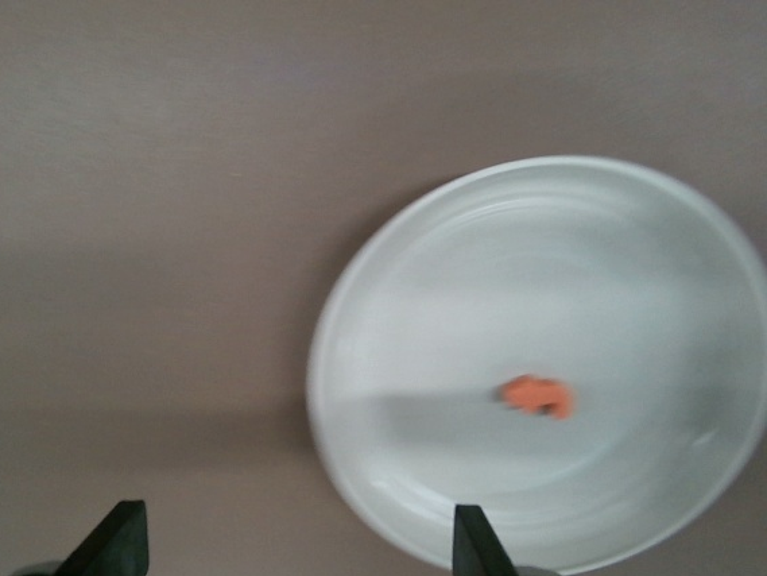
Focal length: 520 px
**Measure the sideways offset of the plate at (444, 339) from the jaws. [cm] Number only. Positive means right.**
6.0

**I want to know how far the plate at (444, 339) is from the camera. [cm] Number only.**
24.3

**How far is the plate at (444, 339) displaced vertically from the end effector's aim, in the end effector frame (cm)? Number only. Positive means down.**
-4.4

